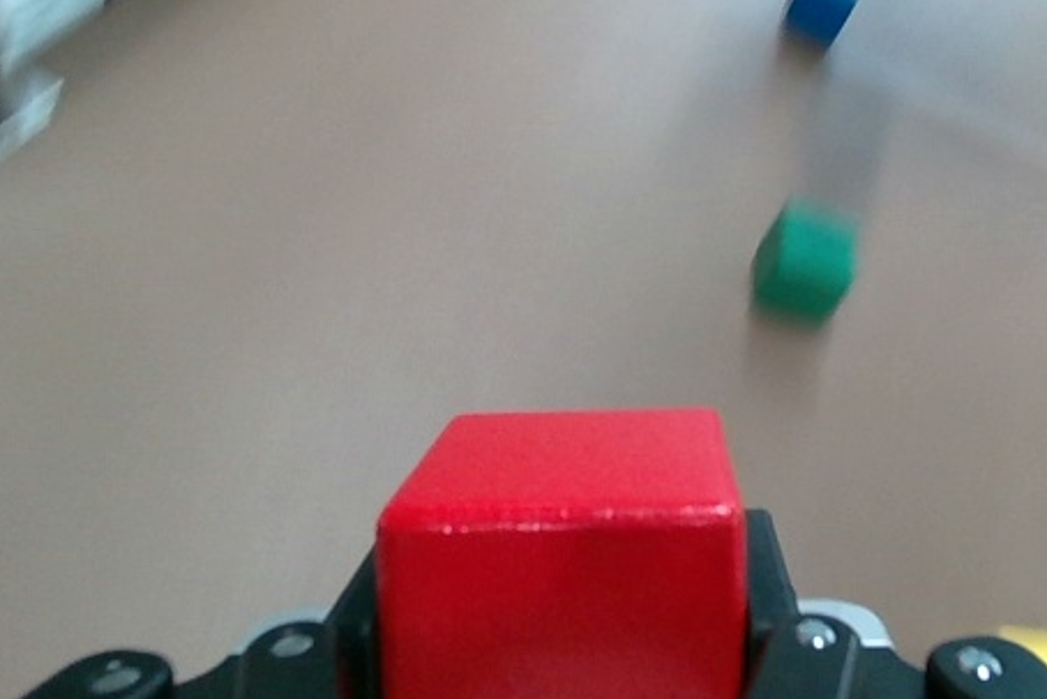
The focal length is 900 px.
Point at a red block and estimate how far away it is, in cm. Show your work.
Location: (566, 550)
Edge pixels: (379, 587), (746, 587)
Span in pixels = 746 − 379 = 367 px
Actual span ≈ 5.0 cm
Depth = focal length × actual span ÷ span in pixels = 900 × 5.0 ÷ 367 = 12.3 cm
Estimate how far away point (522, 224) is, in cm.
55.8
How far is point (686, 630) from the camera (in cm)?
12.2
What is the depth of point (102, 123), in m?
0.508
